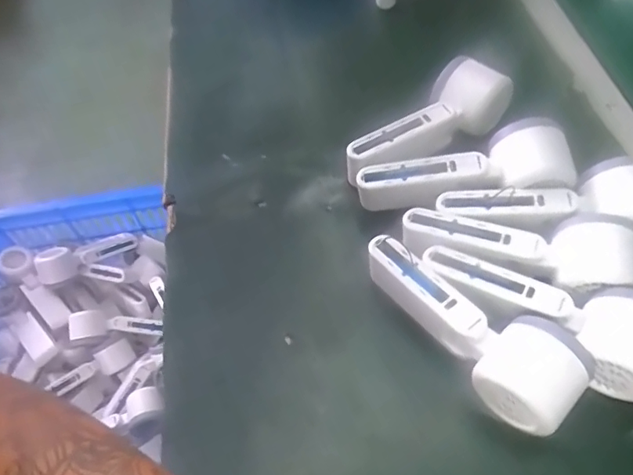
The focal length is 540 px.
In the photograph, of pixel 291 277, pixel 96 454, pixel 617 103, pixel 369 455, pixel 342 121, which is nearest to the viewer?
pixel 96 454

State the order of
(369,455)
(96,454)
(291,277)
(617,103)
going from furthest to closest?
(617,103) > (291,277) > (369,455) > (96,454)

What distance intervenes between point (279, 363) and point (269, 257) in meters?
0.08

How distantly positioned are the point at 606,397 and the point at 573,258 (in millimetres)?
92

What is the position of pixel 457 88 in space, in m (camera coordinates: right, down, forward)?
(0.122, -0.128, 0.466)

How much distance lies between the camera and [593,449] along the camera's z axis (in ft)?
1.13

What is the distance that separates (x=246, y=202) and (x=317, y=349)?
0.14 metres

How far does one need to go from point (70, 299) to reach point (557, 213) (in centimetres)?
73.9

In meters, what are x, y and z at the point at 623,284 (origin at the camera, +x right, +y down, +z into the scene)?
(0.204, 0.031, 0.358)

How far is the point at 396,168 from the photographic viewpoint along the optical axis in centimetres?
42.7

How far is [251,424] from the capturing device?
36.9 centimetres

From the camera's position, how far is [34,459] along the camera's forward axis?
27.5 cm

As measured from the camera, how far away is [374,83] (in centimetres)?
72.8

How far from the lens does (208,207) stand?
454 millimetres

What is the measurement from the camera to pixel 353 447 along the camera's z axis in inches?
14.04

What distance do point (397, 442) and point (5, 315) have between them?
72.1 cm

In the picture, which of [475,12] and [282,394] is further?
[475,12]

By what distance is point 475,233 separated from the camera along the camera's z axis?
1.285 feet

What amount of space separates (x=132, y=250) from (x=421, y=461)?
0.68m

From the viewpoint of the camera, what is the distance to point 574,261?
367 millimetres

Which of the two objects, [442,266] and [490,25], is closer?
[442,266]

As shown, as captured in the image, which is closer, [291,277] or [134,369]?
[291,277]

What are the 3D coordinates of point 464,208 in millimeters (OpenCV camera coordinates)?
(111, -21, 404)
